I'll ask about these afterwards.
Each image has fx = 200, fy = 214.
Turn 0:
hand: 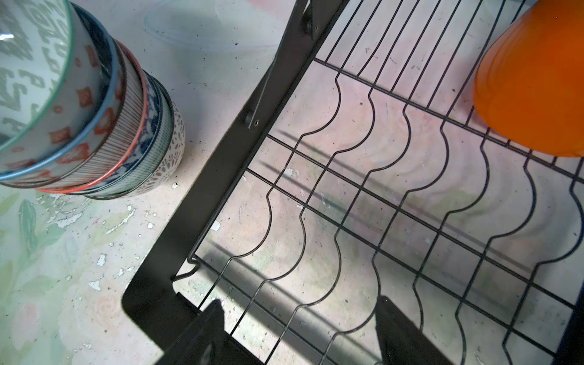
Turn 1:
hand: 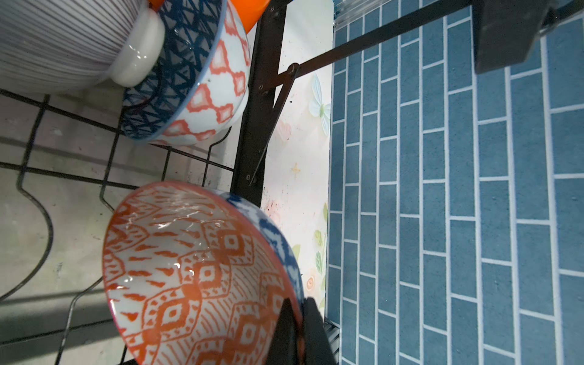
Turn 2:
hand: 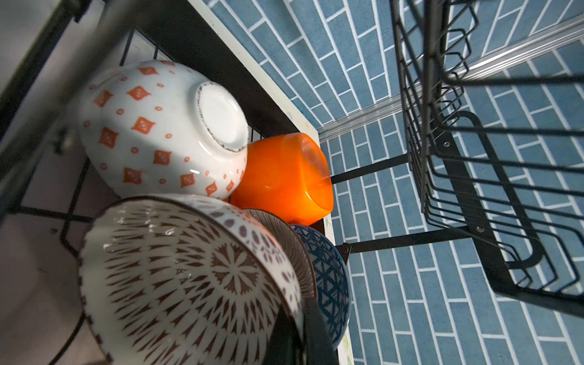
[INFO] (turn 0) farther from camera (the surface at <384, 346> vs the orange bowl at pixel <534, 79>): the orange bowl at pixel <534, 79>
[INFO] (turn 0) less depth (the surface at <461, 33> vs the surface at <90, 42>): the surface at <90, 42>
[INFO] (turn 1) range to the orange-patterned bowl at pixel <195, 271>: 6 inches
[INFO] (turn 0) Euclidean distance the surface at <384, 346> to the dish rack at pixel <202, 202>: 6 inches
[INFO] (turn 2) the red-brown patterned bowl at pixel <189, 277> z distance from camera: 5 inches
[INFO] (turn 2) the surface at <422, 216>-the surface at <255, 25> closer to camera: the surface at <255, 25>
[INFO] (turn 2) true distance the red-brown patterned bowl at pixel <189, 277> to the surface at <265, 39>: 16 inches
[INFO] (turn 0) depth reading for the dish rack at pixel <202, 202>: 7 inches
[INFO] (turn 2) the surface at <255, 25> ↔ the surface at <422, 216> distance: 21 inches
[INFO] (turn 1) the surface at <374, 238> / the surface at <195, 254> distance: 15 inches
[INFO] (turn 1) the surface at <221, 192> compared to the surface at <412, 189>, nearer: the surface at <221, 192>
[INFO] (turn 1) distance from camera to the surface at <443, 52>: 16 inches
